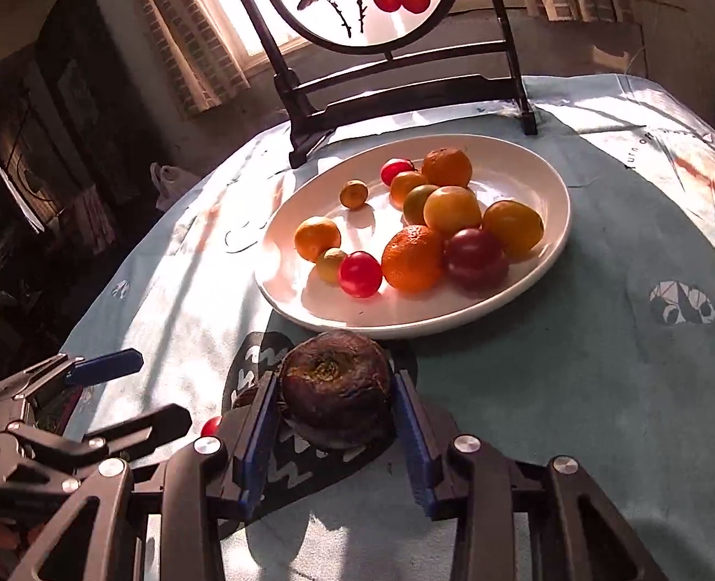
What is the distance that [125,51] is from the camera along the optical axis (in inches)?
39.52

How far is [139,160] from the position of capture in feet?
4.40

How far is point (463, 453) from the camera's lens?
73mm

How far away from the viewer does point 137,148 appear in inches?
51.52

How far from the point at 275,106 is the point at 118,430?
1275 mm

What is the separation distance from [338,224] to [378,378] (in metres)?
0.23

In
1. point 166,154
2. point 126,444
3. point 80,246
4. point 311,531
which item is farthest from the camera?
point 80,246

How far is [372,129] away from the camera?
19.64 inches

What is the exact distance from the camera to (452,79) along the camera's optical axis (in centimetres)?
39.5

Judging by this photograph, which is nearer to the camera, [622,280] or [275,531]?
[275,531]

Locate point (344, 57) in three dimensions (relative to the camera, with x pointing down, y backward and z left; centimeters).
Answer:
(-76.3, -92.2, 3.3)

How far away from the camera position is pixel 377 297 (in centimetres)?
23.1

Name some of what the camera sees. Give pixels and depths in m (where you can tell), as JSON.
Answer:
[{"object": "dark brown wrinkled fruit", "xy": [337, 386], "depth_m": 0.107}, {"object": "white plate", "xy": [490, 296]}]

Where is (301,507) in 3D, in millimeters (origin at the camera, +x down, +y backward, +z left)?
(116, -152, 28)

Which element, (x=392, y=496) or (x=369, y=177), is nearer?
(x=392, y=496)

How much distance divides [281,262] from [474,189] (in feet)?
0.60

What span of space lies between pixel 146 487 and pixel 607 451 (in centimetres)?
18.0

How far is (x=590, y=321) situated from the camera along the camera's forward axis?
0.533ft
